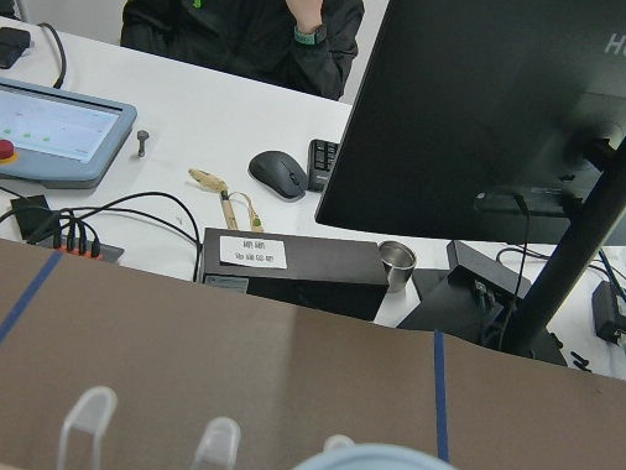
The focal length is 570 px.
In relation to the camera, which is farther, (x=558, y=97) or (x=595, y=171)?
(x=595, y=171)

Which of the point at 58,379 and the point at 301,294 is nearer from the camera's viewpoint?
the point at 58,379

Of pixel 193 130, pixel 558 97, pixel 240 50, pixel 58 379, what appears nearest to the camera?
pixel 58 379

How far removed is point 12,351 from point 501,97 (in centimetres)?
49.9

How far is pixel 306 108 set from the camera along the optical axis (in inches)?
44.97

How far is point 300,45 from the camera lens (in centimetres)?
125.1

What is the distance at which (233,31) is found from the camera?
4.314 feet

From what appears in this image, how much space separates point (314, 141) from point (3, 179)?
0.495 metres

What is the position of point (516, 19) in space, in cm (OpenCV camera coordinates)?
(17.9, -19.0, 49.8)

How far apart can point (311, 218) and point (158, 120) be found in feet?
1.095

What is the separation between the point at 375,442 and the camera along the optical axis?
0.498 meters

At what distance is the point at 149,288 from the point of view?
0.570 meters

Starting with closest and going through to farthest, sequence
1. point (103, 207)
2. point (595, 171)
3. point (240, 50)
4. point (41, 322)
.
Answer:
point (41, 322) < point (595, 171) < point (103, 207) < point (240, 50)

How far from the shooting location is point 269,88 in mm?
1172

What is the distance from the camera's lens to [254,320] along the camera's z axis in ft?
1.866

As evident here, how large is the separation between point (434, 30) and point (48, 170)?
0.553 meters

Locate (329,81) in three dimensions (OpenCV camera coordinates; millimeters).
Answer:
(39, -357, 1319)

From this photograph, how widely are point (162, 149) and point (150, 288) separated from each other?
16.38 inches

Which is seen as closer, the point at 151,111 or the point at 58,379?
the point at 58,379

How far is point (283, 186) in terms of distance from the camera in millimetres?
898

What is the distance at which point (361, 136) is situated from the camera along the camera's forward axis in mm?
570

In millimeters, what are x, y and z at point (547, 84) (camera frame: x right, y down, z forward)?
(226, -145, 549)

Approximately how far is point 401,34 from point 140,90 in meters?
0.688
